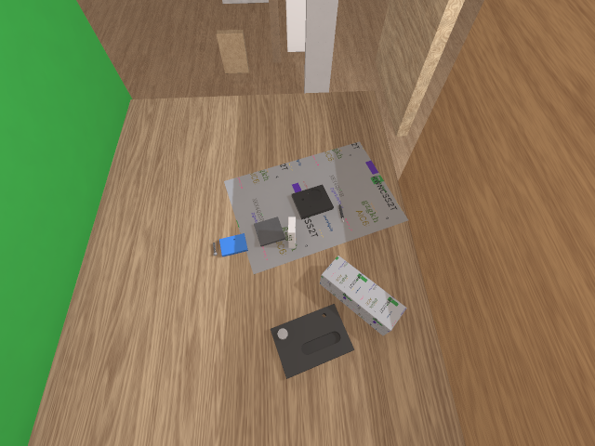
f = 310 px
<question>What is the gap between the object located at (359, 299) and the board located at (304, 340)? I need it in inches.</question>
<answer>0.7 inches</answer>
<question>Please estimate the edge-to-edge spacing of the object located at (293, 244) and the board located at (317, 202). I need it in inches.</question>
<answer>1.8 inches</answer>
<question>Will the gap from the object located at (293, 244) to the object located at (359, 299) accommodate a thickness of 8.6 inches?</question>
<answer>no</answer>
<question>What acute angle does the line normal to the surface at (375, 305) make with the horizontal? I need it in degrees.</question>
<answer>90 deg</answer>
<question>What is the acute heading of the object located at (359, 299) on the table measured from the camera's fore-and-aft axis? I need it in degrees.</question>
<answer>49 deg</answer>
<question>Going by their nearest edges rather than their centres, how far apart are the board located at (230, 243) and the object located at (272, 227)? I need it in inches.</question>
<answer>1.2 inches</answer>
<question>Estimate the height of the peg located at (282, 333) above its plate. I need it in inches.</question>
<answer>0.4 inches</answer>
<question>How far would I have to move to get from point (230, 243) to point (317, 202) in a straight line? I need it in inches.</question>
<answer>10.3 inches</answer>
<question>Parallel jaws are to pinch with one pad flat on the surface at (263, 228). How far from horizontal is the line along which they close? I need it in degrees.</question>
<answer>90 deg</answer>
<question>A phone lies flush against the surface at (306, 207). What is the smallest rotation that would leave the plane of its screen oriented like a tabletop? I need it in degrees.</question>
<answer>0 deg</answer>
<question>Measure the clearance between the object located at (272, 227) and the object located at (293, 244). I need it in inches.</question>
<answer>0.4 inches</answer>
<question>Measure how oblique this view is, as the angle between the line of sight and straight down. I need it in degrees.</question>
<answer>28 deg</answer>
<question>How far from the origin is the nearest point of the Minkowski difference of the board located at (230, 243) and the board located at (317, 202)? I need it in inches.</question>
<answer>6.2 inches</answer>
